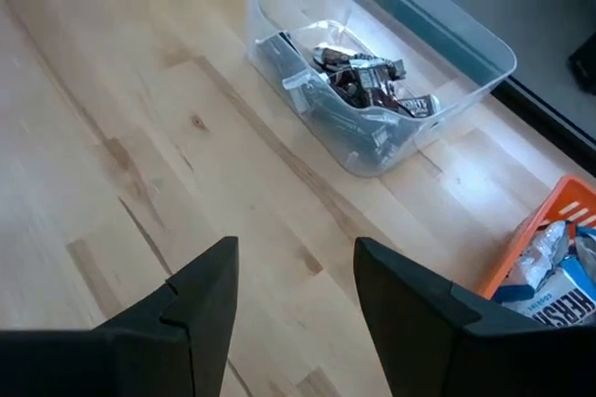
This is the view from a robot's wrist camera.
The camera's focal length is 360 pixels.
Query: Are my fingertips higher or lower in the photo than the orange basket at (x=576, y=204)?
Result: lower
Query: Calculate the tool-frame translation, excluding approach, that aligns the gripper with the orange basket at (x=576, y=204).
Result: right 20.5 cm / down 3.7 cm
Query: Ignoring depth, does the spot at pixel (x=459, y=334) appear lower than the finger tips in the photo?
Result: yes
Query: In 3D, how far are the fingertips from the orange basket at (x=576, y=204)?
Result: approx. 24.9 cm
